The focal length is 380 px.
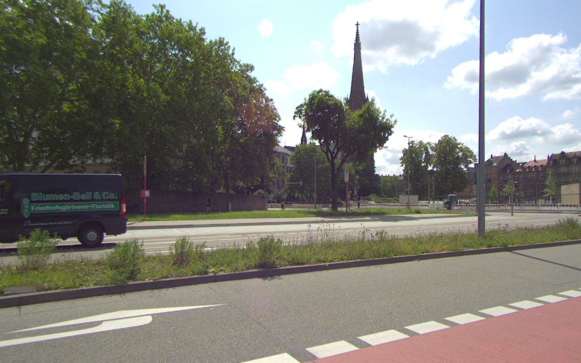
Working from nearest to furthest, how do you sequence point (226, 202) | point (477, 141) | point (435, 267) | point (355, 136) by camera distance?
point (435, 267) < point (477, 141) < point (355, 136) < point (226, 202)

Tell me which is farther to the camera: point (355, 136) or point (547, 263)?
point (355, 136)

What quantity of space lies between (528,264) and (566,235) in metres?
6.79

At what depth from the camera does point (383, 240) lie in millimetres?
9059

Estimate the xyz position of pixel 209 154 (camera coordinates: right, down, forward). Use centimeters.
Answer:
(-974, -313, 4453)

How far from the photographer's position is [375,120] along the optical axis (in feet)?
112

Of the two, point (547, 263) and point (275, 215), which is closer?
point (547, 263)

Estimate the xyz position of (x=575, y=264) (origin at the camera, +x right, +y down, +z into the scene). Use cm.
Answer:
(631, 177, 858)

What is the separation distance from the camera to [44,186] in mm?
10460

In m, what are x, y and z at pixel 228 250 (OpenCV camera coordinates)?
(-1.30, 1.38, 7.71)

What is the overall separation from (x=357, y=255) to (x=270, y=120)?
39265 millimetres

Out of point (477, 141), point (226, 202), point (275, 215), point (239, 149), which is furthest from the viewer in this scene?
point (226, 202)

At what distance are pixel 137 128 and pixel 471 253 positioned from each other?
26.0m

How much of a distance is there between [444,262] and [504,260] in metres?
1.60

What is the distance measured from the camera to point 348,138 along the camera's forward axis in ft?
107

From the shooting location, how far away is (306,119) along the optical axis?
36.4 meters

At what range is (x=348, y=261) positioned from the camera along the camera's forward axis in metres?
7.91

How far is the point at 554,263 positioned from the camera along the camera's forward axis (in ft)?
28.4

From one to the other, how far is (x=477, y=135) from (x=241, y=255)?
8.88m

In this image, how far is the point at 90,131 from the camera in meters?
28.3

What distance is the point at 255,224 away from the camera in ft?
67.2

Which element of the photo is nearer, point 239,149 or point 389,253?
point 389,253

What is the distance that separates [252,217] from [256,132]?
2734cm
